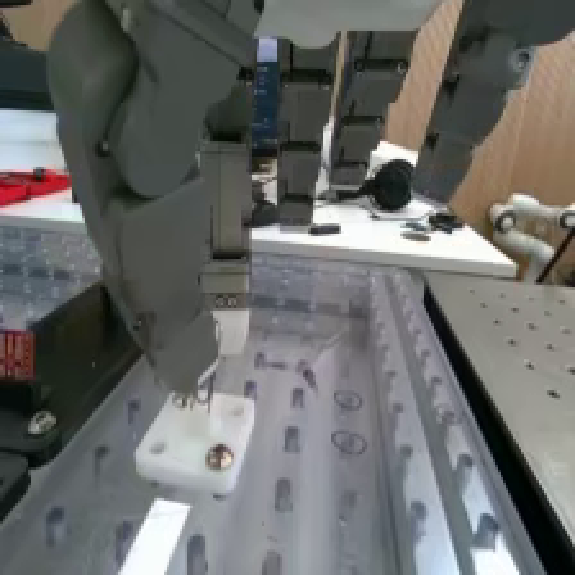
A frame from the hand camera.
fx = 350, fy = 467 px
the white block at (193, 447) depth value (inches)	5
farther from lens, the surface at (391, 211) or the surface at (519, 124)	surface at (519, 124)
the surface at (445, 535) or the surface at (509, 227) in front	surface at (445, 535)
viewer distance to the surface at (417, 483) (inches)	5
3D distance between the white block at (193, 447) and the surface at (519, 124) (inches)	106
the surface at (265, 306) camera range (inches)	10
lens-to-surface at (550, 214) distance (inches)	83
